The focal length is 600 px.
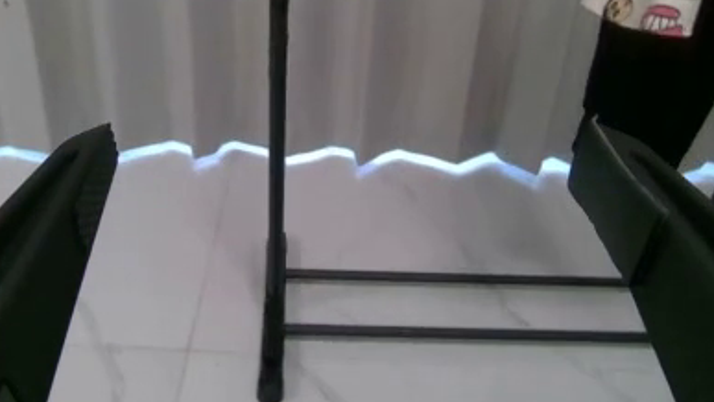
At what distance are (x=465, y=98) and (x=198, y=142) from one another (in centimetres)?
68.2

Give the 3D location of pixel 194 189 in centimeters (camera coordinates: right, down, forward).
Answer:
(-37.2, -2.9, 135.7)

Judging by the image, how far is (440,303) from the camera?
1.147 metres

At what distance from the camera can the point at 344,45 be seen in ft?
4.857

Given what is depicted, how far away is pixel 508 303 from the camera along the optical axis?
45.99 inches

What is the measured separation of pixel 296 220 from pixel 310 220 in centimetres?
3.2

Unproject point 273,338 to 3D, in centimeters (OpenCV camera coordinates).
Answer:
(-13.5, 22.1, 98.4)

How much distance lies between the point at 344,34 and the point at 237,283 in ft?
2.252

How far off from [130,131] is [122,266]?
0.493m

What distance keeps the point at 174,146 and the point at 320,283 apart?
0.602m

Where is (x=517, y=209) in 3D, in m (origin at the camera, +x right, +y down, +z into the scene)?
(0.366, 0.016, 1.428)

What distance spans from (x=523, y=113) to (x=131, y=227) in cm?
96.1

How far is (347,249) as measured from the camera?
4.087 feet

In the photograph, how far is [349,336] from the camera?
104.5 centimetres

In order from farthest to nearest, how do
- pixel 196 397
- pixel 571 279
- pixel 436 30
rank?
pixel 436 30 → pixel 571 279 → pixel 196 397

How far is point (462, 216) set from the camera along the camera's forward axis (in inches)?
54.27

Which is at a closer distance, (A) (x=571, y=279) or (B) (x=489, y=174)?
(A) (x=571, y=279)

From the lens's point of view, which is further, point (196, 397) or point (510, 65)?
point (510, 65)

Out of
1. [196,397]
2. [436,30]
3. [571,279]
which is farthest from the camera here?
[436,30]

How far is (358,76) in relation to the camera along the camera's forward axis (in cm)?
150.4

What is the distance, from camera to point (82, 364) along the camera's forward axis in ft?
3.068

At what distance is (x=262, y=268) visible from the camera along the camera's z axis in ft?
3.834

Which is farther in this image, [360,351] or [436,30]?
[436,30]
